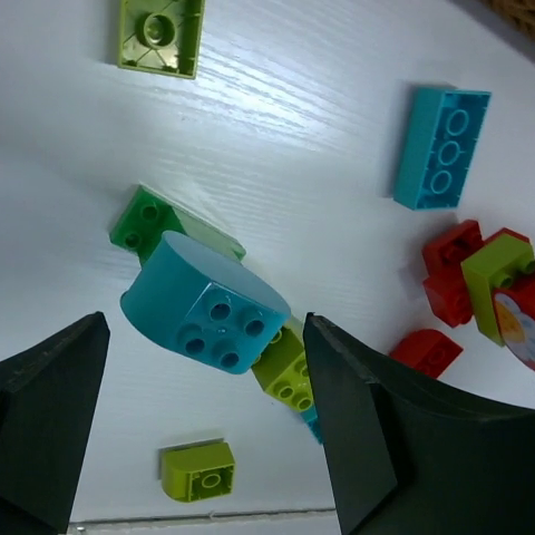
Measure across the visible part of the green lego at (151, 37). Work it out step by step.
Physical size: about 3.1 cm
Edges: (120, 36), (199, 39)
Size in pixels = sqrt((199 - 120)^2 + (39 - 36)^2) = 79 px
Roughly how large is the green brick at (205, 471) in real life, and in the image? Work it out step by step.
Physical size: about 5.1 cm
Edges: (162, 478), (235, 467)
Size in pixels = sqrt((235 - 162)^2 + (478 - 467)^2) = 74 px
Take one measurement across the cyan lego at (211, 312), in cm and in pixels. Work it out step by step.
Physical size: about 5.3 cm
Edges: (143, 268), (264, 347)
Size in pixels = sqrt((264 - 143)^2 + (347 - 268)^2) = 145 px
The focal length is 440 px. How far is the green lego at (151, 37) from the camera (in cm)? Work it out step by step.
Depth = focal length * physical size / size in pixels = 440 * 3.1 / 79 = 17.3 cm
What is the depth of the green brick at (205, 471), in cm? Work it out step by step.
Depth = focal length * physical size / size in pixels = 440 * 5.1 / 74 = 30.3 cm
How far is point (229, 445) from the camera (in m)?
0.317
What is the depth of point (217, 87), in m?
0.204
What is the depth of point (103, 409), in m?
0.269
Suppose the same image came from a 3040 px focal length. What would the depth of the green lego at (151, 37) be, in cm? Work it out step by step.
Depth = focal length * physical size / size in pixels = 3040 * 3.1 / 79 = 119.3 cm
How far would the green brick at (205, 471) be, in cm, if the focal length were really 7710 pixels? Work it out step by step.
Depth = focal length * physical size / size in pixels = 7710 * 5.1 / 74 = 531.4 cm
